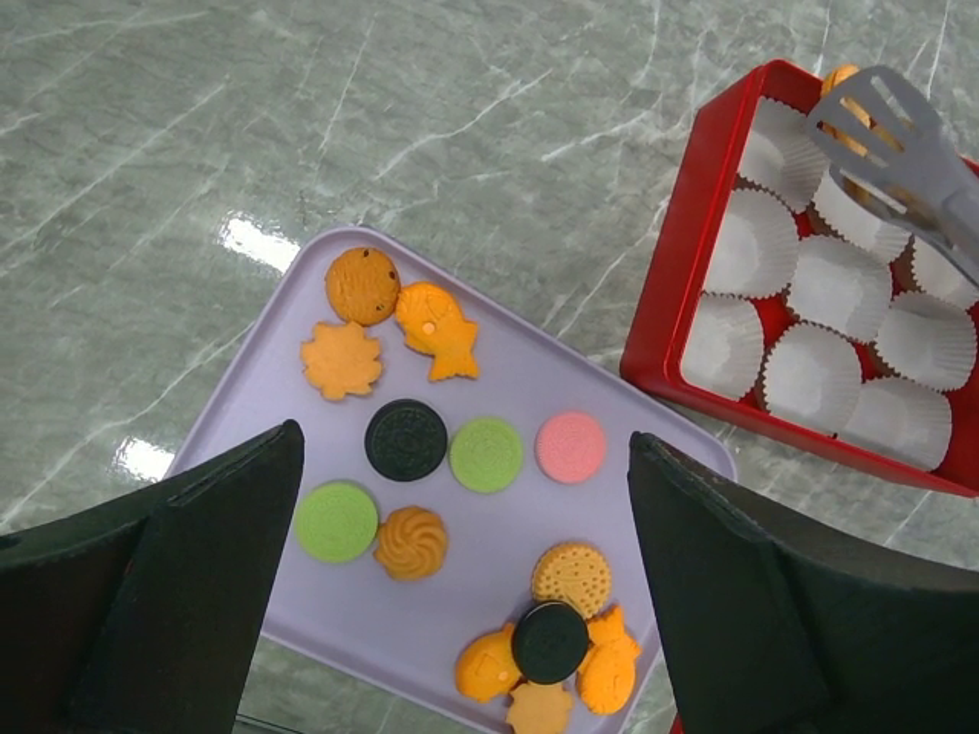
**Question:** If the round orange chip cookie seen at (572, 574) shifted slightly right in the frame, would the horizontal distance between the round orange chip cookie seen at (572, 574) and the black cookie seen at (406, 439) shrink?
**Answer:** No.

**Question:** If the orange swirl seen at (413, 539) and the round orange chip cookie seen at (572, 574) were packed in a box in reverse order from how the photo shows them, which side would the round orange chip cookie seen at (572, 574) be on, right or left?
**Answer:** Left.

